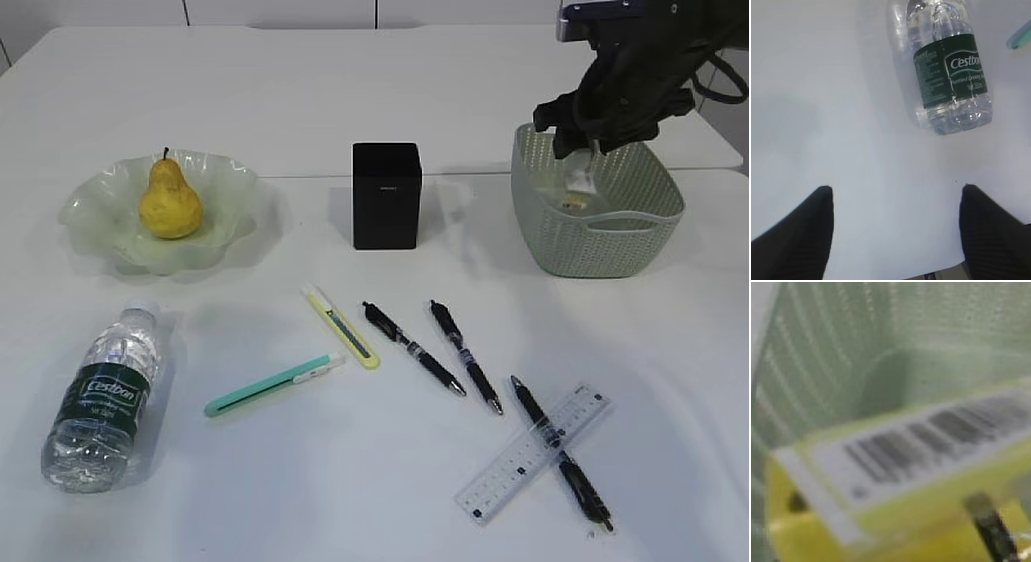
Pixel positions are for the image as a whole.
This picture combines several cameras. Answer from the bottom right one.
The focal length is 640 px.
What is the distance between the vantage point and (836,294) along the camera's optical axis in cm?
21.0

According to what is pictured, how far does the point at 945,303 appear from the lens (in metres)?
0.244

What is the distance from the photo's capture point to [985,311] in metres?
0.246

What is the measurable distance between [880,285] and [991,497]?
5.59 inches

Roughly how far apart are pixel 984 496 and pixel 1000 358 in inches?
6.65

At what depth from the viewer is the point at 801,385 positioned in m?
0.205

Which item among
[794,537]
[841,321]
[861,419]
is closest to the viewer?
[794,537]

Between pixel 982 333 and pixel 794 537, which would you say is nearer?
pixel 794 537

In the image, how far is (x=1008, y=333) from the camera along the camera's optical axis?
0.256 m

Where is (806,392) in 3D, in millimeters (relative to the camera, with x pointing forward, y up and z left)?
(211, 10, 28)

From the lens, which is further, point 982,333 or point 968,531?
point 982,333

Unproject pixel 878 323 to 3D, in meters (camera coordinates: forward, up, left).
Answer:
(0.247, 0.038, 0.005)

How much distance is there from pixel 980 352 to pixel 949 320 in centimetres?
2.0

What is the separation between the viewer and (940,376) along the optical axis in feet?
0.854

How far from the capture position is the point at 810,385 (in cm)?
21.3

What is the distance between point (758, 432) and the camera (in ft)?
0.575

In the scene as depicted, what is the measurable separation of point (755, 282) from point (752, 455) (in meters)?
0.122
